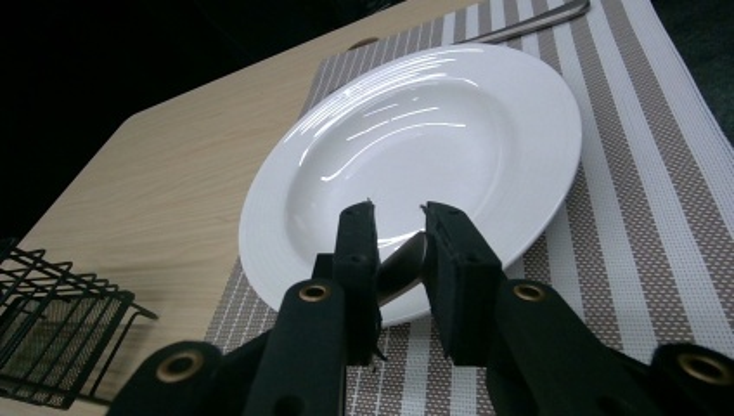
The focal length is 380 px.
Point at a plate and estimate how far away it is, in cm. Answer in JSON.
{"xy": [449, 129], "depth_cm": 26.2}
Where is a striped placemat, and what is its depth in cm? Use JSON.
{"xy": [632, 250], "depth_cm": 16.6}
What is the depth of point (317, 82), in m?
0.420
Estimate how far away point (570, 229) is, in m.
0.185
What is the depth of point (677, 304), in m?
0.146
